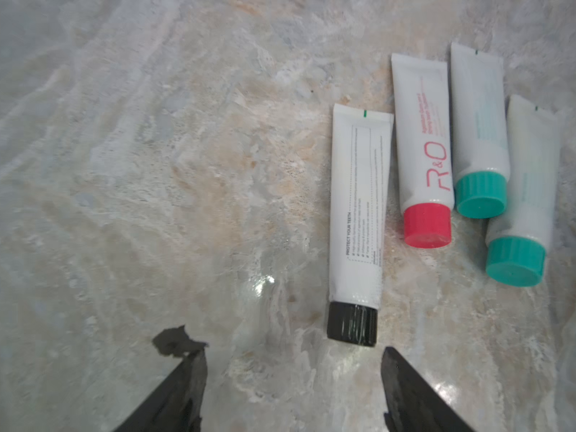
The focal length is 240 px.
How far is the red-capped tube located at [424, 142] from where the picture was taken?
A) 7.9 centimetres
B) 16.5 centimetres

B

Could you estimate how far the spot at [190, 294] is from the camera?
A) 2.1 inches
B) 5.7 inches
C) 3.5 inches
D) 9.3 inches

B

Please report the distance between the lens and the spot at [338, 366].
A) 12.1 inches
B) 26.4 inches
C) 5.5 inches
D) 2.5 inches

C

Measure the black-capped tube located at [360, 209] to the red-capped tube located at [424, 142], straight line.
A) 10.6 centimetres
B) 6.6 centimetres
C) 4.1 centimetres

B

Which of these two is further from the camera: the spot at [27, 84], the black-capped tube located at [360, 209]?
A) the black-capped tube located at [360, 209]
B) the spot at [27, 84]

B

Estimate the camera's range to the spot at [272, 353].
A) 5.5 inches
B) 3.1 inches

A

